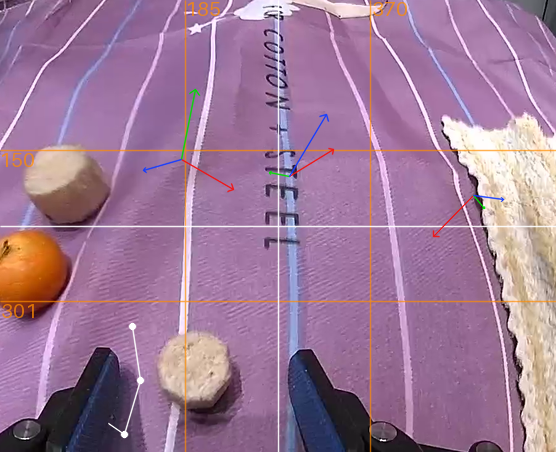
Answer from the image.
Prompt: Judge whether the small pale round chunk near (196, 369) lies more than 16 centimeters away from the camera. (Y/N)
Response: N

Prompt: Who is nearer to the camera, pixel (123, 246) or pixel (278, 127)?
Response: pixel (123, 246)

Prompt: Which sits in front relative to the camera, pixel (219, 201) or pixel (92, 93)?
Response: pixel (219, 201)

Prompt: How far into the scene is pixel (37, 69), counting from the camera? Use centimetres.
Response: 22.5 centimeters

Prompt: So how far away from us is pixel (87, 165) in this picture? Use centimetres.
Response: 14.4 centimeters

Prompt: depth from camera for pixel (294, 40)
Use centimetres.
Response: 23.8 centimeters

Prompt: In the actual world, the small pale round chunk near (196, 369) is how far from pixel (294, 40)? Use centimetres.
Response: 22.0 centimeters

